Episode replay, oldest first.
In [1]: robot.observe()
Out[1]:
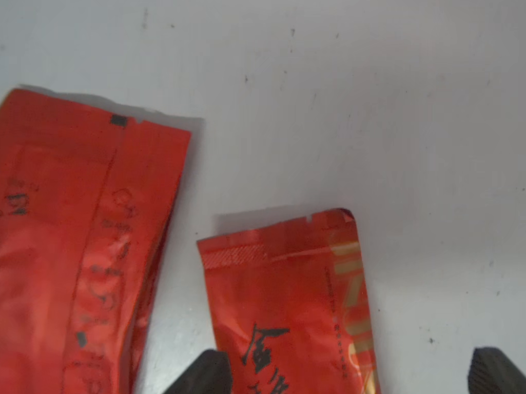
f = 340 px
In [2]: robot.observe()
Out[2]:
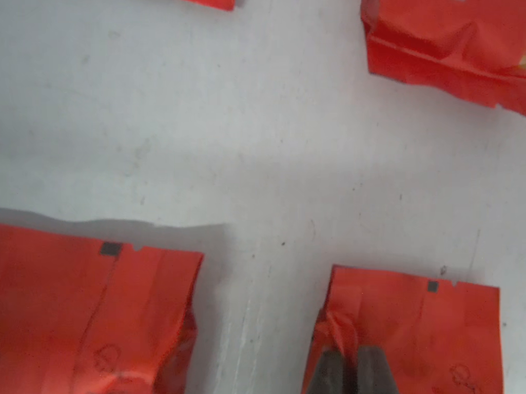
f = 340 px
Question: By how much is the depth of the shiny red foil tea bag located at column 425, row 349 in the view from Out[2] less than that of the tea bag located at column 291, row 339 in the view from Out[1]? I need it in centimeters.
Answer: 2.9 centimeters

